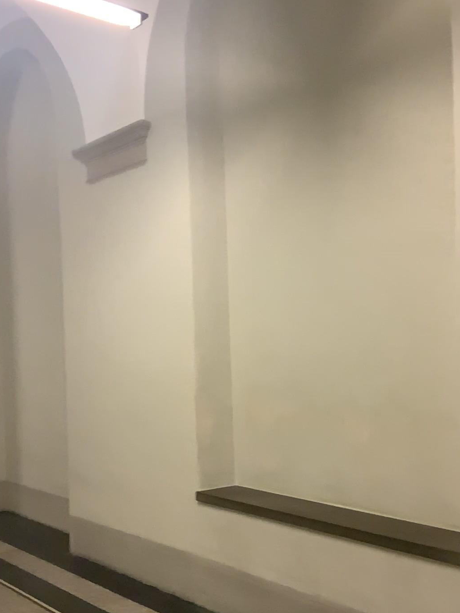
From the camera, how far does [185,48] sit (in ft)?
14.6

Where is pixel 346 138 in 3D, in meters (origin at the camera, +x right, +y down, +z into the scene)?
(0.61, -0.88, 3.73)

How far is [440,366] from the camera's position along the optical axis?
10.7 feet

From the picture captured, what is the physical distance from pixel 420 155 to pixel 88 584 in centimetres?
337

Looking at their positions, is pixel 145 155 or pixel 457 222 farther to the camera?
pixel 145 155

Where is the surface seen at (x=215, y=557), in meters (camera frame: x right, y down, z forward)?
(-0.08, 1.49, 4.17)

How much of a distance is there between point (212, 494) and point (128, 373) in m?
1.12

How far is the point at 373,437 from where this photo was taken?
359 cm

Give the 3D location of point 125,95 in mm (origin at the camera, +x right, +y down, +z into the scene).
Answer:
(-710, -1436, 4932)

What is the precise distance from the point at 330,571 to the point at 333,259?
1603mm

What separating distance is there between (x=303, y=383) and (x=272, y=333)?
38 centimetres

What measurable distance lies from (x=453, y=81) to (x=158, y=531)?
323 cm

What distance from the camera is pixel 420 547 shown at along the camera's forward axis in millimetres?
3053

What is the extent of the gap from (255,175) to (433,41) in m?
1.33

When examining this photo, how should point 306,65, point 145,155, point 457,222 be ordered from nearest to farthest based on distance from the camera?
point 457,222
point 306,65
point 145,155

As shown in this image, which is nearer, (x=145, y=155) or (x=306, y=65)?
(x=306, y=65)

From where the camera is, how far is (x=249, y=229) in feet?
14.2

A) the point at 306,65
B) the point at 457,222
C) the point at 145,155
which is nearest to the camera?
the point at 457,222

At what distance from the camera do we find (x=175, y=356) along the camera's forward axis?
4395 millimetres

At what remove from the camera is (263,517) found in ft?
12.5

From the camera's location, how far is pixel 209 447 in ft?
14.5

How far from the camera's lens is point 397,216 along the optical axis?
11.5 ft
